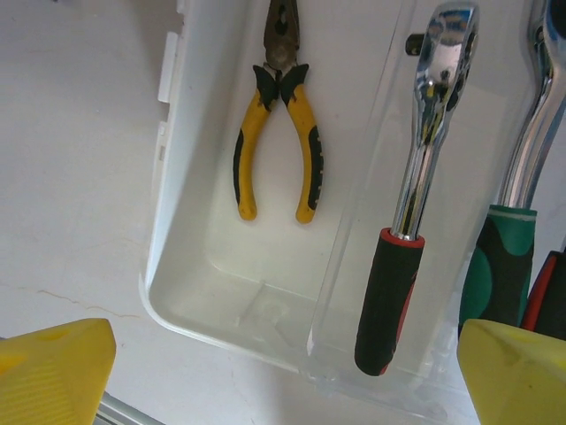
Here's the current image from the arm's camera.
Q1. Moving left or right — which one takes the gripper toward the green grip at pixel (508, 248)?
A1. right

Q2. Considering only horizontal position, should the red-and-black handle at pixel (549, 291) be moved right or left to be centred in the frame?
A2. left

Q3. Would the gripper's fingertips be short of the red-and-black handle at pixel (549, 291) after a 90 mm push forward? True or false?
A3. False.

